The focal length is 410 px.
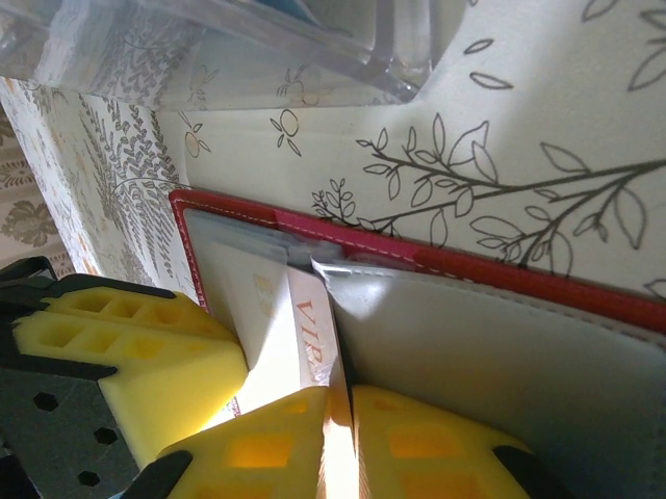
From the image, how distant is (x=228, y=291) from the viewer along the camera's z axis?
0.12m

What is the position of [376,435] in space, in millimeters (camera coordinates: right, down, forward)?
(7, 31, 67)

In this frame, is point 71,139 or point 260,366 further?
point 71,139

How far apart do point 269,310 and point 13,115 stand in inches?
19.18

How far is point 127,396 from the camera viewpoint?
0.10 m

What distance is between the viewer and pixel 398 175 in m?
0.07

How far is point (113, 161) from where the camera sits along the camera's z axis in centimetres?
19.8

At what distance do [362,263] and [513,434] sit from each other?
0.128 feet

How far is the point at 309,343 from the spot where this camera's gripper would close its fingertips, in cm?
1.6

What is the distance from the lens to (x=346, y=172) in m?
0.08

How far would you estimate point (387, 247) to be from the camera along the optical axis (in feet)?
0.25

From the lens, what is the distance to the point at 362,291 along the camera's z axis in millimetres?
79

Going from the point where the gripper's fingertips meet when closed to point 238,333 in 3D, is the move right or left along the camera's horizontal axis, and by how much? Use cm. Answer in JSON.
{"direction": "left", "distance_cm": 3.2}

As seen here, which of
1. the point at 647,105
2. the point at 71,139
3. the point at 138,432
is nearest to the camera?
the point at 647,105

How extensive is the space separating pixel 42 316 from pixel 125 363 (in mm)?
34

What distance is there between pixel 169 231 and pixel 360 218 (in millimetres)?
121

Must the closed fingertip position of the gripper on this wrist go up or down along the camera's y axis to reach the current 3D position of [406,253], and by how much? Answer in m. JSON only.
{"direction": "up", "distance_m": 0.035}

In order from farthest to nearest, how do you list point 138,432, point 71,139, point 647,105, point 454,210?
point 71,139, point 138,432, point 454,210, point 647,105

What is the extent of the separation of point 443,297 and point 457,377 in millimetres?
16

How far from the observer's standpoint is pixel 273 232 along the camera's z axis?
98 mm

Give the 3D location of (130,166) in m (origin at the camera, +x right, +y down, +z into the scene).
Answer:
(-0.092, -0.037, 0.180)

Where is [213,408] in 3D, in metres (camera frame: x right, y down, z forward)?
(-0.038, 0.049, 0.125)

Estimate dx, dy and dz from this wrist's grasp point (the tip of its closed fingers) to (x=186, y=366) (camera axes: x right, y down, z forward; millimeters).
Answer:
(-44, -2, 22)

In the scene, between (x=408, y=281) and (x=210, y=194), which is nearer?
(x=408, y=281)

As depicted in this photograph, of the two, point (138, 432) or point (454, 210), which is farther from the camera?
point (138, 432)

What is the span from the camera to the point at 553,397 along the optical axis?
0.06 metres

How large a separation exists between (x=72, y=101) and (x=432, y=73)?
0.744 feet
